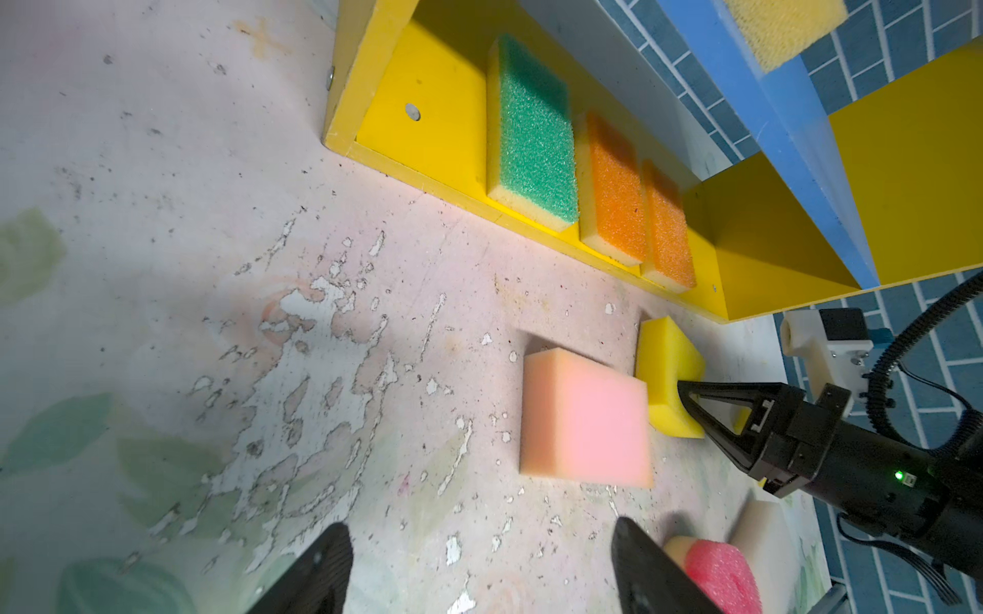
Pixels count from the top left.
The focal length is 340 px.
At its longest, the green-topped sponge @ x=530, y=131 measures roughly 12.0 cm.
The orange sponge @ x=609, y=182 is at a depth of 28.4 cm.
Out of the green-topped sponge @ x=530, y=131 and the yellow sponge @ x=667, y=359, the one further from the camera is the yellow sponge.
